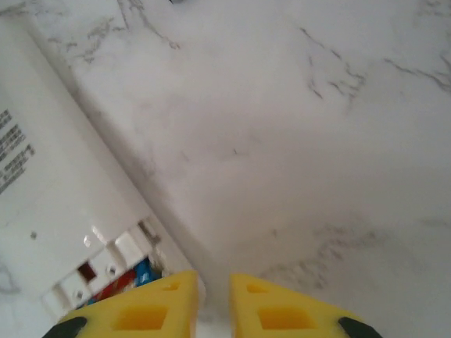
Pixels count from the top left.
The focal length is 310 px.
claw tip to the remote control located at x=32, y=158 distance	7.2 centimeters
